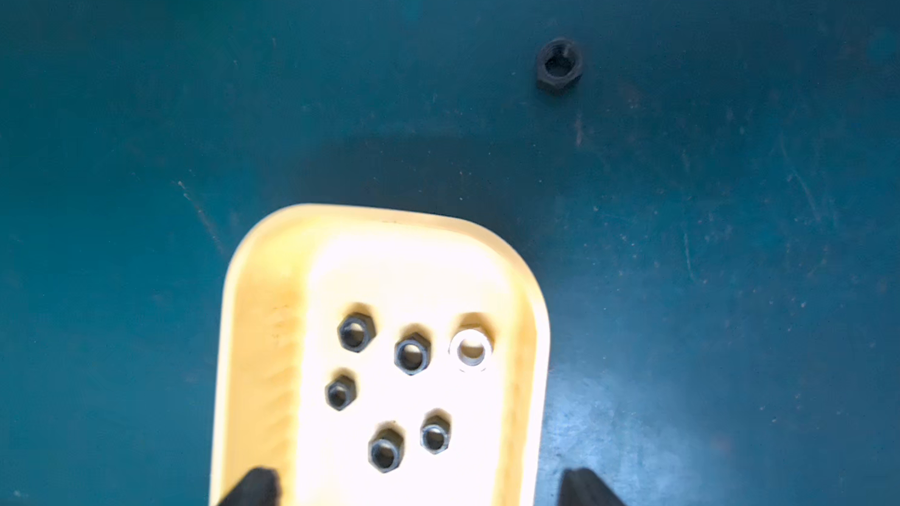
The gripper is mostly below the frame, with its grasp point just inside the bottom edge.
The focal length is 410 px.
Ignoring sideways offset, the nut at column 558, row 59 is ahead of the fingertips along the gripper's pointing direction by 0.19 m.
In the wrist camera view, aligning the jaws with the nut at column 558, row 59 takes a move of 0.08 m right and 0.08 m up.
